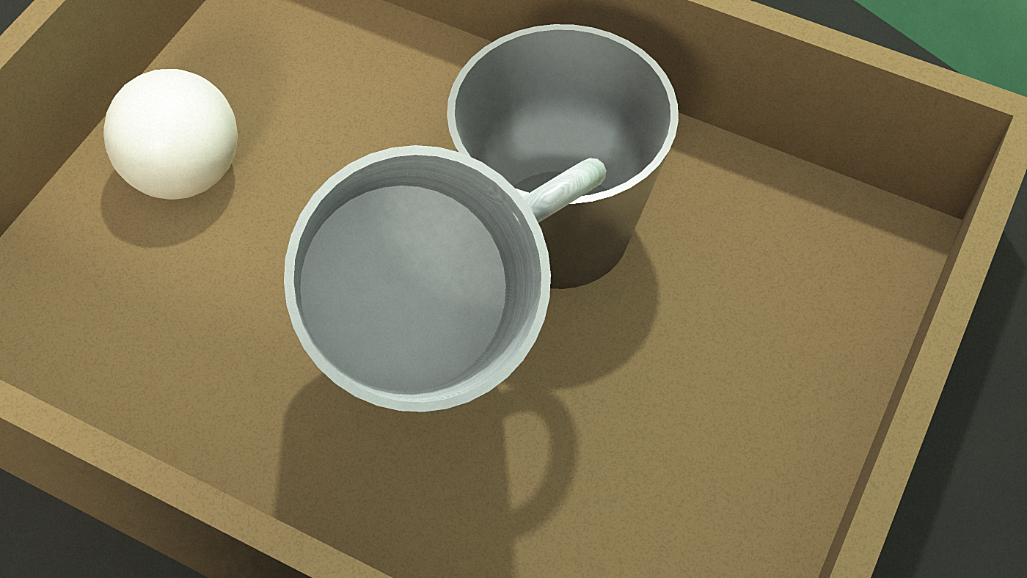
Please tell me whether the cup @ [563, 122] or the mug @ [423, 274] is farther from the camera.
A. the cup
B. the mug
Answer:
A.
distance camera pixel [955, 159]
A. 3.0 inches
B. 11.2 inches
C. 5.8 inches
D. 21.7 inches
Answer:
D.
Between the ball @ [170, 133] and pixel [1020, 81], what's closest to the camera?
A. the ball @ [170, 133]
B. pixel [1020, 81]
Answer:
A.
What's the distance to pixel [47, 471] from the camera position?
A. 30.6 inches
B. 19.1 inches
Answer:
B.
